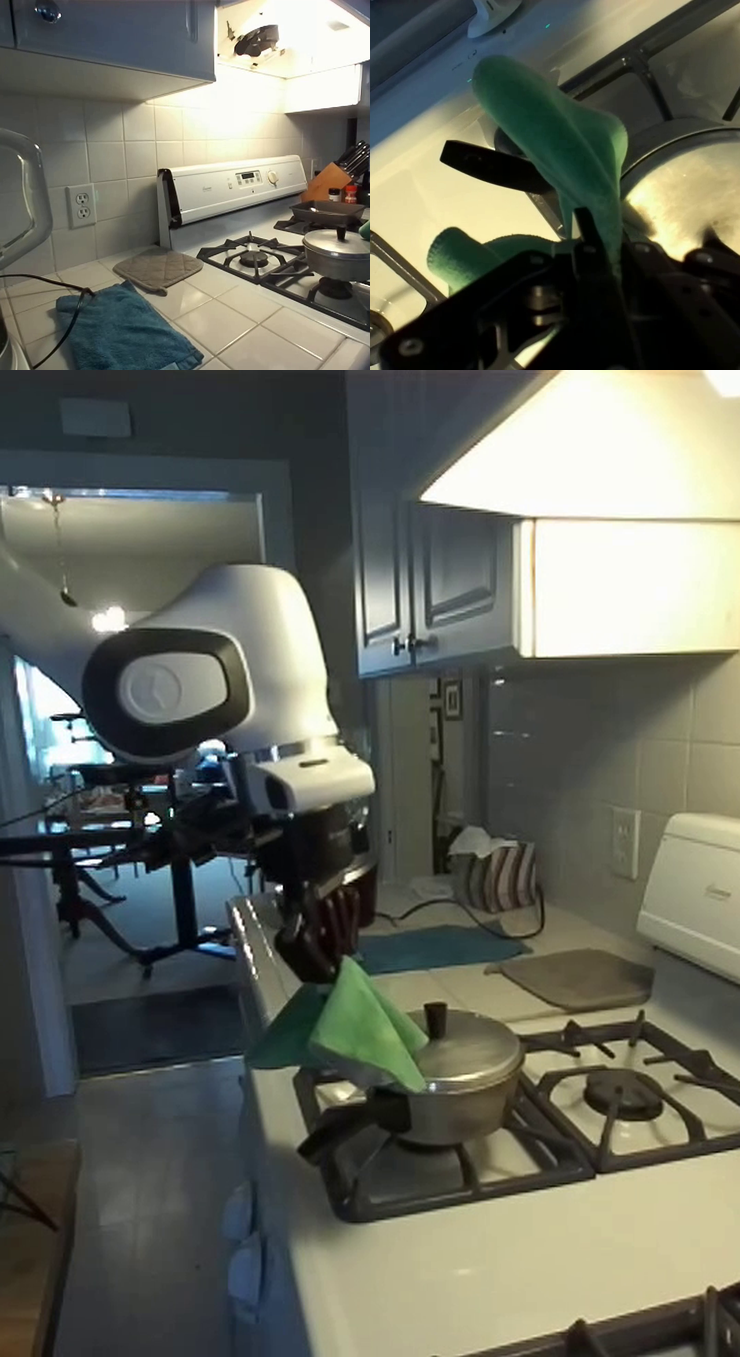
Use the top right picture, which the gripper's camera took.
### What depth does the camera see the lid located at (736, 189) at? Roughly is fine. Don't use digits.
Twenty-five centimetres

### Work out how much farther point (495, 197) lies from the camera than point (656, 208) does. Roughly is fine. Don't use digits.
Nine centimetres

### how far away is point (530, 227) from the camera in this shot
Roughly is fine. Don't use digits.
Thirty-six centimetres

